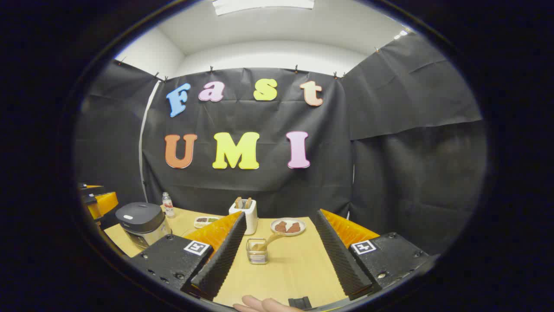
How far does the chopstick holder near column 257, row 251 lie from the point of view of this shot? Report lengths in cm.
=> Around 37.4 centimetres.
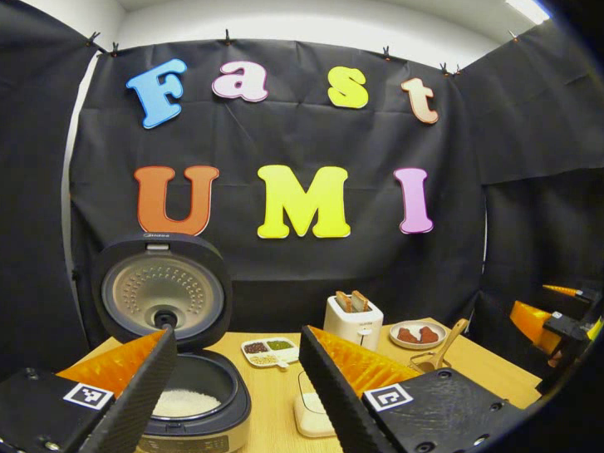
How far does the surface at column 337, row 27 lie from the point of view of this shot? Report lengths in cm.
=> Around 95.8 centimetres.
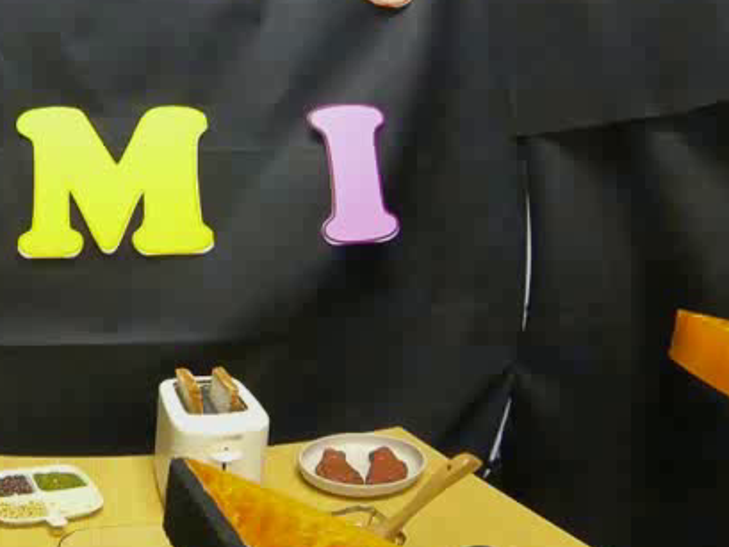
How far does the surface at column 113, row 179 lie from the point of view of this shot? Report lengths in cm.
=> Around 84.8 centimetres.
